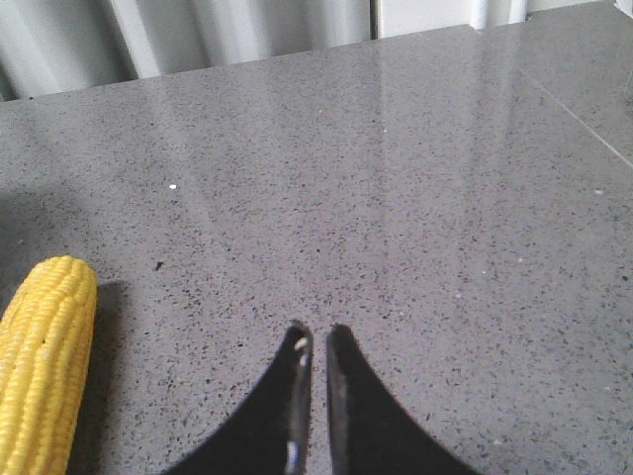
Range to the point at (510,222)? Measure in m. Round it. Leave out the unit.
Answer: 0.33
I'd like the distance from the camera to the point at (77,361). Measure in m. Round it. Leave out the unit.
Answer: 0.25
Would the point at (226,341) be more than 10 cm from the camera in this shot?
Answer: yes
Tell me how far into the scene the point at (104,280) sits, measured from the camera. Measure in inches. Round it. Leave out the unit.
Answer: 13
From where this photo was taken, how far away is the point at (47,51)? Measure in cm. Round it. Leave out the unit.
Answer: 57
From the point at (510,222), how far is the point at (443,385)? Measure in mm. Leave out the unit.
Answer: 138
